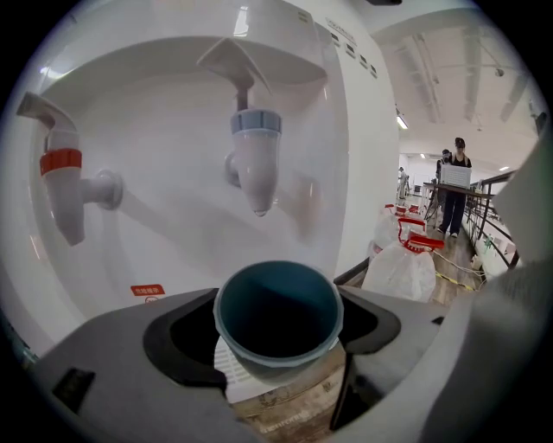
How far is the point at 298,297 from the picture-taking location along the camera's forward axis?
9.5 centimetres

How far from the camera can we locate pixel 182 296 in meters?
0.065

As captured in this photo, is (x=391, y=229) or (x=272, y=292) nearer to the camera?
(x=272, y=292)

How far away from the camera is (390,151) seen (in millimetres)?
693

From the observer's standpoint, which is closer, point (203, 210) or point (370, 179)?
point (203, 210)

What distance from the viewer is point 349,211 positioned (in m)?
0.583

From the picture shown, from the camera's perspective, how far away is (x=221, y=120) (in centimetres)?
7.9

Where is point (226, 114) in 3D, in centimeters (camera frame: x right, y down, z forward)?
(-3.7, -8.1, 7.8)

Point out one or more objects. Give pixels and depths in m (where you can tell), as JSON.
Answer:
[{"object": "teal cup", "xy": [278, 311]}, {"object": "blue tap", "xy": [256, 161], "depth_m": 0.058}, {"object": "red tap", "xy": [62, 173]}, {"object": "white drip grille", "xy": [227, 371]}]

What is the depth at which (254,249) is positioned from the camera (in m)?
0.123

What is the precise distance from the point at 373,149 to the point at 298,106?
780 mm

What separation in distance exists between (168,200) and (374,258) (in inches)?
21.44

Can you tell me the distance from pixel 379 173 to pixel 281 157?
87.0 centimetres

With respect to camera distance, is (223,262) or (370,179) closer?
(223,262)

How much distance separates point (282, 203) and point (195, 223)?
0.078m

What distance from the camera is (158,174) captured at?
0.238ft

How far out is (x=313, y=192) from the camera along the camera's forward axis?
0.399 ft

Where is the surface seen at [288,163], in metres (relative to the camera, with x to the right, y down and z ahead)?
(0.010, -0.053, 0.112)
